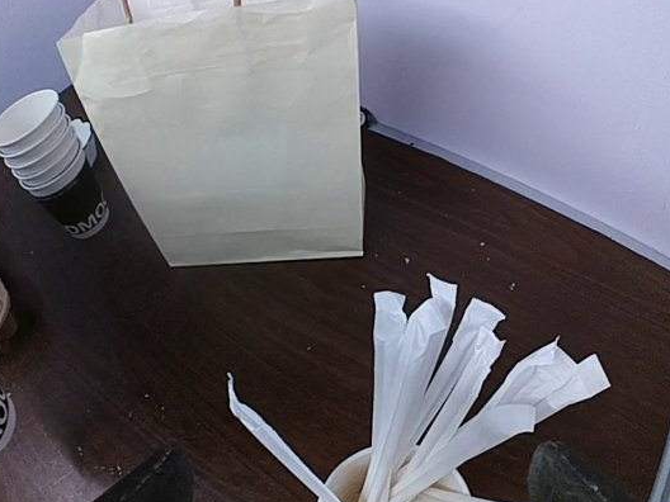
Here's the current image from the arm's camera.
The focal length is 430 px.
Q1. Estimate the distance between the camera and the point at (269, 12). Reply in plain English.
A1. The distance between the lens and the point at (269, 12) is 23.1 cm.

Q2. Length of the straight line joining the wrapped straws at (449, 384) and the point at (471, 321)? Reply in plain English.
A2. Measured point to point, the wrapped straws at (449, 384) and the point at (471, 321) are 3.0 cm apart.

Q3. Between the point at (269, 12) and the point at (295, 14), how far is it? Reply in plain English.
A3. Straight-line distance, the point at (295, 14) to the point at (269, 12): 1.6 cm.

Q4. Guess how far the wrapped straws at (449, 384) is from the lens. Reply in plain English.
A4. By my estimate, the wrapped straws at (449, 384) are 17.2 cm from the camera.

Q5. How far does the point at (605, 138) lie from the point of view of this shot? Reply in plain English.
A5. Along the camera's viewing axis, the point at (605, 138) is 39.7 cm out.

